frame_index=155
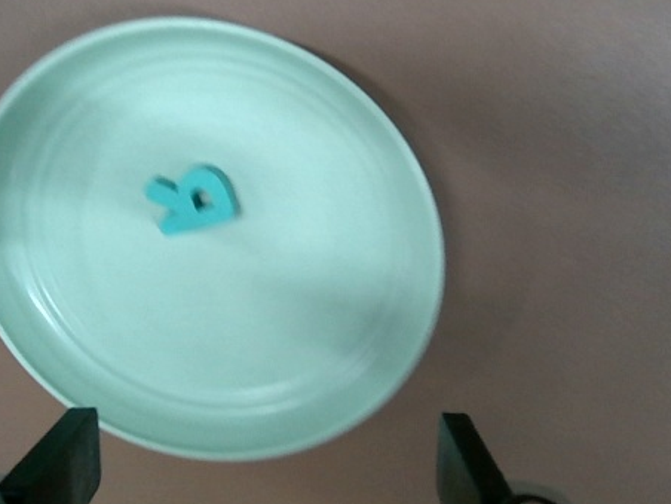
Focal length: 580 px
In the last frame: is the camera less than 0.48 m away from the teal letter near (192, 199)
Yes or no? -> Yes.
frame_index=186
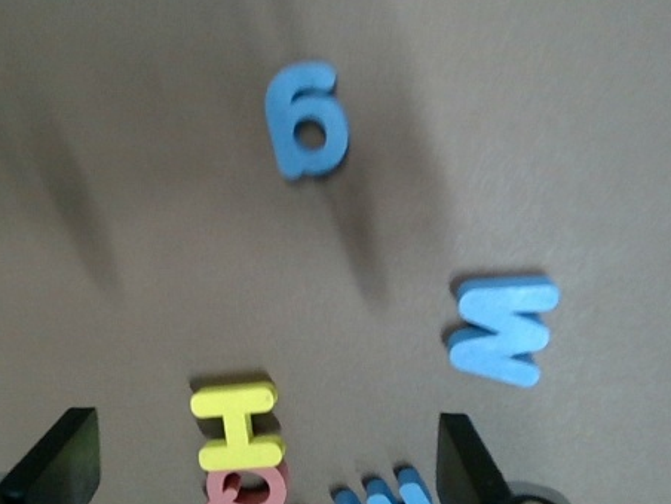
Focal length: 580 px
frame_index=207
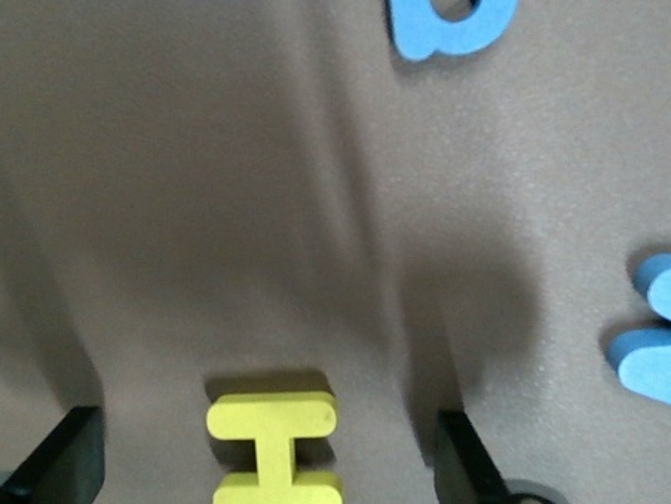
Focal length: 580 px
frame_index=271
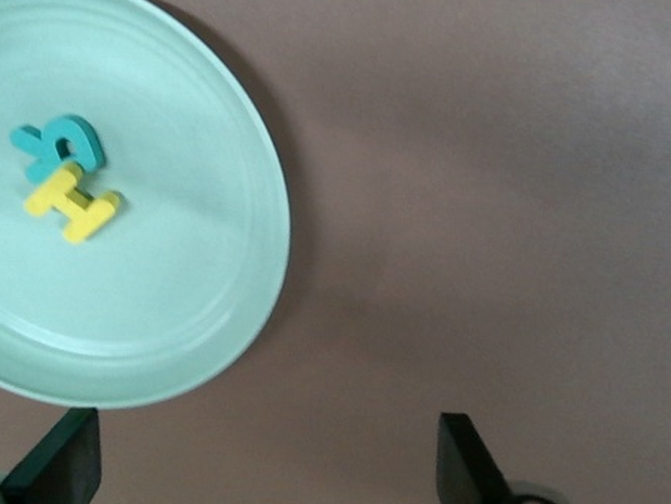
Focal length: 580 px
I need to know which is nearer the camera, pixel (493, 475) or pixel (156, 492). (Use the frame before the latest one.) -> Pixel (493, 475).
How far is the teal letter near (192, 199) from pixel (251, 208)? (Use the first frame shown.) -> 0.026 m.
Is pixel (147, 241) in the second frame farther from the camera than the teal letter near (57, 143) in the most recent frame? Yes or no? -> No.
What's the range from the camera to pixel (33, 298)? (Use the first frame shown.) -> 0.259 m.
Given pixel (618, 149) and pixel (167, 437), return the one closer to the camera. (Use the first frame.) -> Pixel (618, 149).
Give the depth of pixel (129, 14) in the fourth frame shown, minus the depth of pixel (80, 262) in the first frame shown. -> -0.048 m.
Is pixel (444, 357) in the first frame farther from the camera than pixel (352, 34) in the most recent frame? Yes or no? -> Yes.
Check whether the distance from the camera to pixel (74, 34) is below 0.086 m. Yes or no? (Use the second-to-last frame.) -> No.
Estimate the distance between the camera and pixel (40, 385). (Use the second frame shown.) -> 0.221 m.
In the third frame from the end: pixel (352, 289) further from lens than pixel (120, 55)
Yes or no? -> Yes.
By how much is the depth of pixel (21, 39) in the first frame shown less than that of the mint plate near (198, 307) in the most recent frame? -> 0.053 m.
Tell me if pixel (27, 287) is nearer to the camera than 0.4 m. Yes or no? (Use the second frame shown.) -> Yes.
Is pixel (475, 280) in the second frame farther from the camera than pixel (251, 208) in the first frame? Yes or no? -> No.
